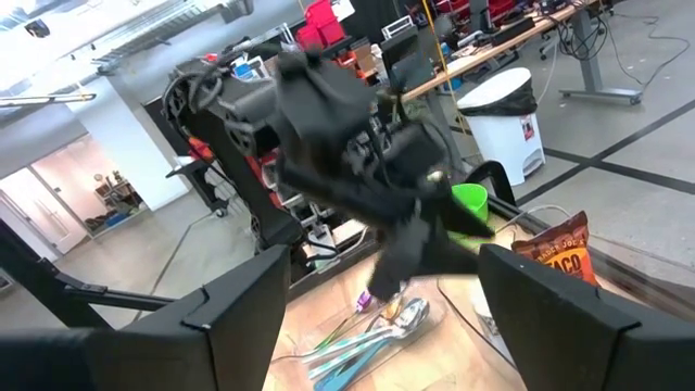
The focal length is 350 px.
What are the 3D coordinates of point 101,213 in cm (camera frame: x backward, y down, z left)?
(-496.2, 21.2, 353.4)

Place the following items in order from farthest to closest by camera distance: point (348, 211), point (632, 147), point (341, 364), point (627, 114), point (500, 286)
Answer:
point (627, 114) → point (632, 147) → point (341, 364) → point (348, 211) → point (500, 286)

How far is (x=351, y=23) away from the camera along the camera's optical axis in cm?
462.4

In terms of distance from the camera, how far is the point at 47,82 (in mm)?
4223

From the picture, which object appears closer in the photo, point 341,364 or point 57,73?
point 341,364

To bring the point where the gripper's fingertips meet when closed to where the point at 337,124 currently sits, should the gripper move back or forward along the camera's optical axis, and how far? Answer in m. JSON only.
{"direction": "forward", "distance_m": 0.128}

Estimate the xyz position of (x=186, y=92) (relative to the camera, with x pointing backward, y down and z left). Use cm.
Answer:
(-42.9, -13.0, 20.1)

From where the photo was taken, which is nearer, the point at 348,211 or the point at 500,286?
the point at 500,286

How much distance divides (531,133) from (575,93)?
3.641 ft

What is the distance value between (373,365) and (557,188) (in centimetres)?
193.6

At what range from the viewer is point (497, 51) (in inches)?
84.14

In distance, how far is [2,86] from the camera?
3.708m

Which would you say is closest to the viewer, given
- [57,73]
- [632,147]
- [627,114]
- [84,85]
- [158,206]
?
[632,147]

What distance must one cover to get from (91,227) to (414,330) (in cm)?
584.6

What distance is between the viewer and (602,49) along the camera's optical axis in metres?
3.357

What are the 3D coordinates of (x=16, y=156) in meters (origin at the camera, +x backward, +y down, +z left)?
(-4.444, -0.532, 4.249)

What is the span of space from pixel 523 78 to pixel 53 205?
18.819 feet

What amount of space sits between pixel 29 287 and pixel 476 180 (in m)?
0.794

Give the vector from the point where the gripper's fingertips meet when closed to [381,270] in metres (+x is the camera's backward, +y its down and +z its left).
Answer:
(-0.141, 0.033, -0.012)

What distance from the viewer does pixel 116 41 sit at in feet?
14.038

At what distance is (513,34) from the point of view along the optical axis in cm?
218.1

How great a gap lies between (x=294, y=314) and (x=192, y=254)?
11.449 feet

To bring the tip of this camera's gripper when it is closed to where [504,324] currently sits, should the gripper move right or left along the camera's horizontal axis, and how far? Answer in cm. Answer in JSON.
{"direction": "right", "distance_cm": 3.0}

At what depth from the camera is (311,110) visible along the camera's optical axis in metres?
0.239

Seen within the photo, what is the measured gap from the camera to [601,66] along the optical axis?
9.948ft

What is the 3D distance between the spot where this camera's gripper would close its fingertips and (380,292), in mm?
161

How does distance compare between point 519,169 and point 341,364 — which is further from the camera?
point 519,169
